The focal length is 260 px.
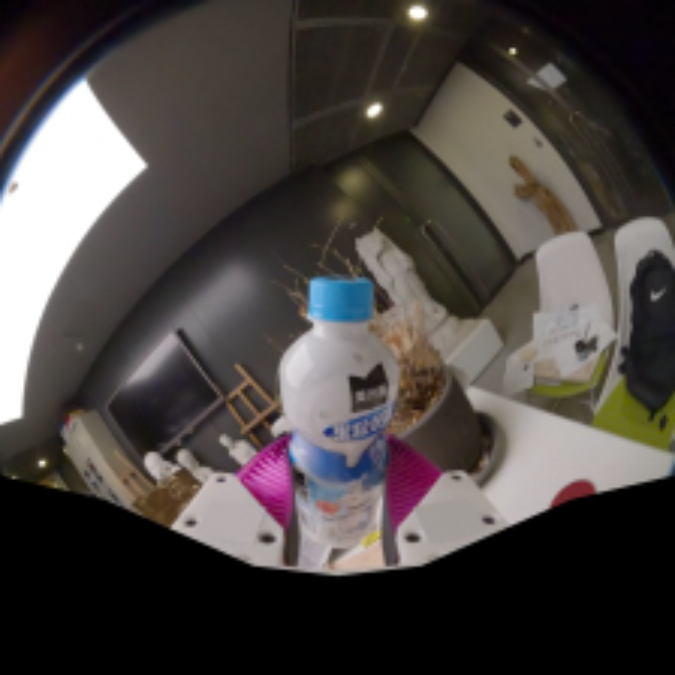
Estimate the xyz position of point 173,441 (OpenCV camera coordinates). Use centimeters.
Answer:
(-178.9, 113.6, 224.9)

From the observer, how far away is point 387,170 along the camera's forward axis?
9.579 feet

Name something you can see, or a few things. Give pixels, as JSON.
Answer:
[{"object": "white table", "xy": [574, 459]}, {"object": "bottle", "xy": [342, 423]}]

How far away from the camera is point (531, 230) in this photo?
8.759ft

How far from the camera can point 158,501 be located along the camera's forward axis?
1.958ft

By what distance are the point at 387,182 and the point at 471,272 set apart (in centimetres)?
158.8

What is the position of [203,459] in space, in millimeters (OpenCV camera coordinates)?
(-1470, 1337, 2343)

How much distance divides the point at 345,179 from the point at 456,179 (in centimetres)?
170.6

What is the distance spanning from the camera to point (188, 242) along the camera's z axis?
7.602ft

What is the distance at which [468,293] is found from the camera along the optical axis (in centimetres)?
300.7

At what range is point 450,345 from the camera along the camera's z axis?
6.731 feet

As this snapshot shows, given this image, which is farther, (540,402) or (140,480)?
(140,480)

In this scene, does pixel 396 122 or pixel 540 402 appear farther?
pixel 396 122

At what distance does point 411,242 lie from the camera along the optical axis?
291.9 cm

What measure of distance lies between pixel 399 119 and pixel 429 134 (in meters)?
0.593

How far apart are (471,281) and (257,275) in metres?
2.562

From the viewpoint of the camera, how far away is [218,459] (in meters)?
2.365

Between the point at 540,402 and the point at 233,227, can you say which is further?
the point at 233,227
